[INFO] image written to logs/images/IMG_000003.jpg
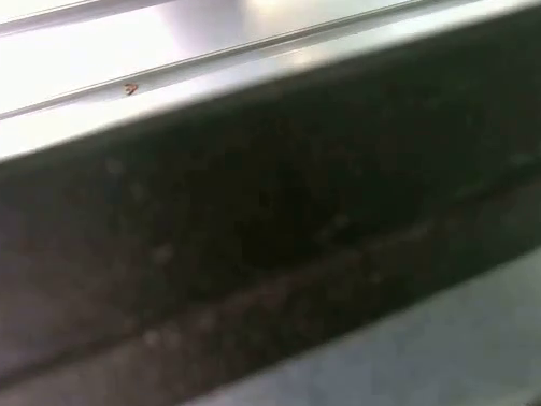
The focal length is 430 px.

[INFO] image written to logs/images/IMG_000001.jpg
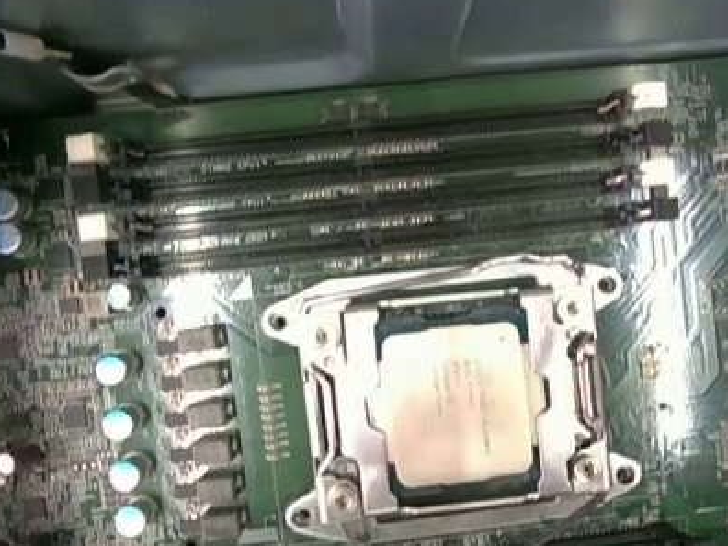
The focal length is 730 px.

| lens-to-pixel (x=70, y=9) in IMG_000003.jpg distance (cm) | 19.1 |
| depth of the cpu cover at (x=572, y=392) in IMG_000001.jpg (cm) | 19.9 |
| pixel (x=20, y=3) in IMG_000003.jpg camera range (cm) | 18.7 |
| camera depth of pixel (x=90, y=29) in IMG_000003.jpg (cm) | 19.1 |
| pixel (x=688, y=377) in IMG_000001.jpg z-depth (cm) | 20.4 |
